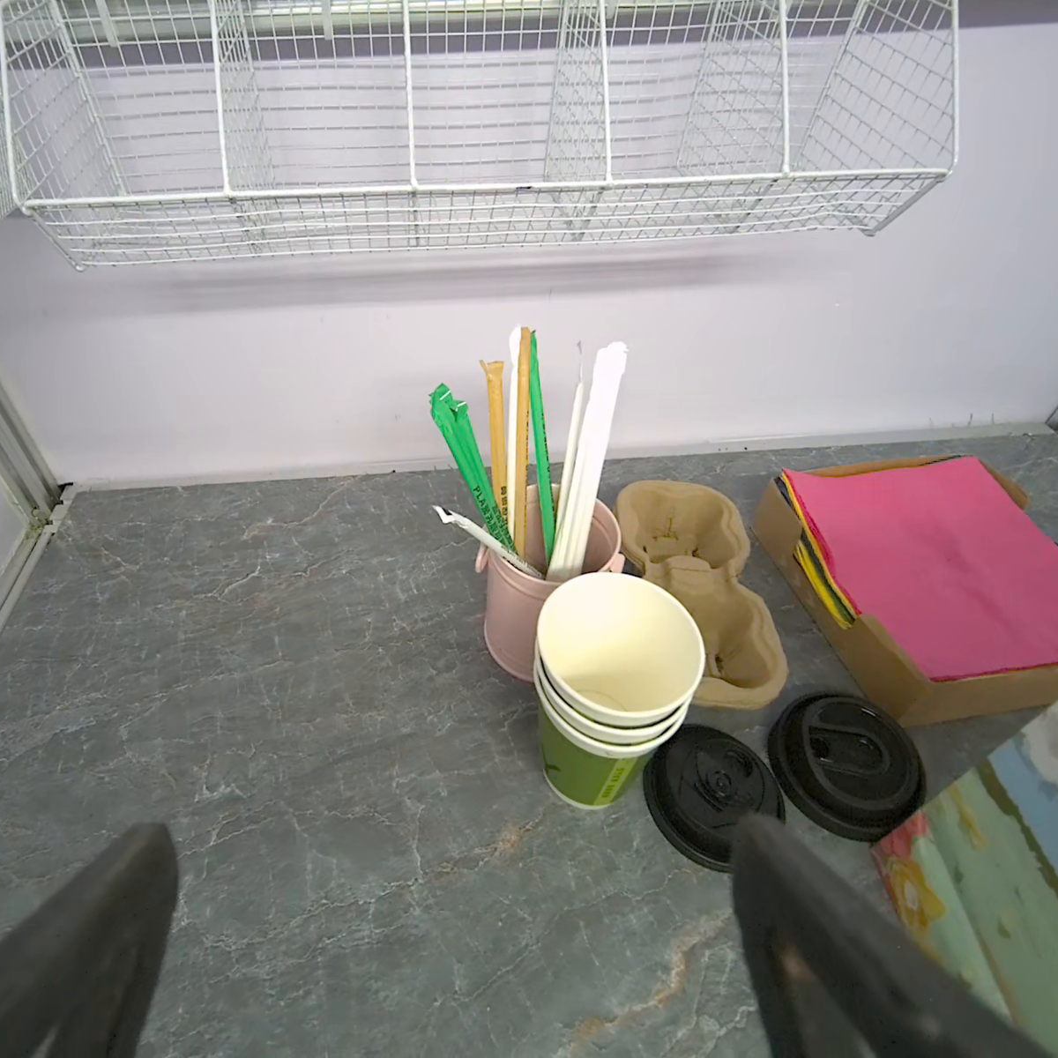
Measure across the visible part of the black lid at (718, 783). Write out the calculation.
Actual span ≈ 8.4 cm
Opposite edges: (665, 835), (753, 751)
Apparent span = √((753 - 665)² + (835 - 751)²) = 122 px
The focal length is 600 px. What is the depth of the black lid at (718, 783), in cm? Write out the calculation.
Depth = focal length × actual span / apparent span = 600 × 8.4 / 122 = 41.3 cm
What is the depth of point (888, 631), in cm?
43.6
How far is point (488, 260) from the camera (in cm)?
55.7
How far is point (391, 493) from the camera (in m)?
0.628
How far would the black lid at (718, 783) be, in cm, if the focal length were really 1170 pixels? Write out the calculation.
Depth = focal length × actual span / apparent span = 1170 × 8.4 / 122 = 80.6 cm
